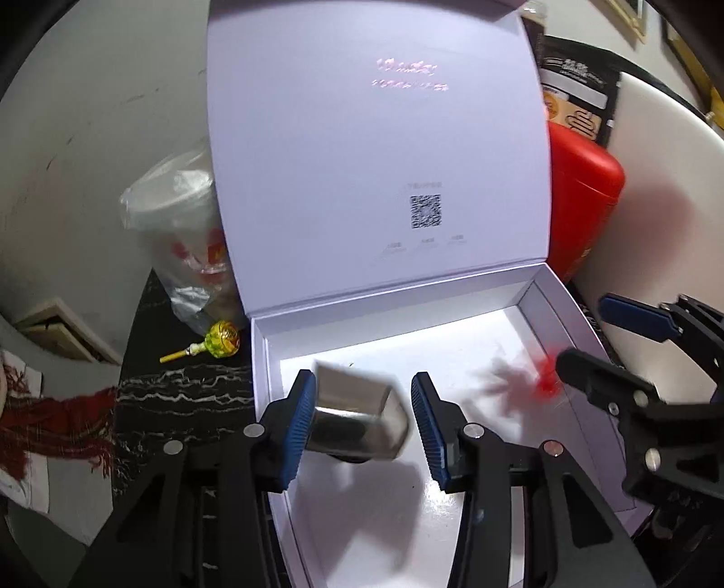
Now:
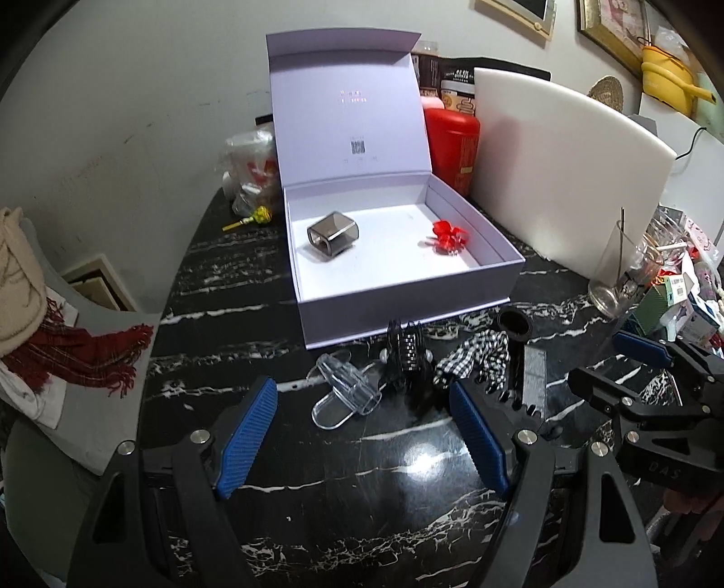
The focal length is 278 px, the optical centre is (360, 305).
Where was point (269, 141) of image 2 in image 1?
[206, 197]
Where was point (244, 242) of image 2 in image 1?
[196, 399]
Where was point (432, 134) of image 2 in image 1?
[555, 186]
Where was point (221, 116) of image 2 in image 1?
[161, 113]
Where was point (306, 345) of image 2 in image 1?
out of view
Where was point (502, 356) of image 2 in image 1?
out of view
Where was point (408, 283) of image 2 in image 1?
out of view
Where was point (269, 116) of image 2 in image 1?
hidden
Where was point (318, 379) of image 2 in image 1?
out of view
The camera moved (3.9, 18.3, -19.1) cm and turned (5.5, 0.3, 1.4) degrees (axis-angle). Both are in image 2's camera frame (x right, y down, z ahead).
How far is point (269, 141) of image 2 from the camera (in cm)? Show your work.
In image 1: (206, 197)
Lens distortion: too large to triangulate
Depth by eye ≈ 32.3 cm
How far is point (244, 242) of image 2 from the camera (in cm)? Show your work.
In image 1: (196, 399)
Lens distortion: too large to triangulate
Depth by eye ≈ 36.3 cm
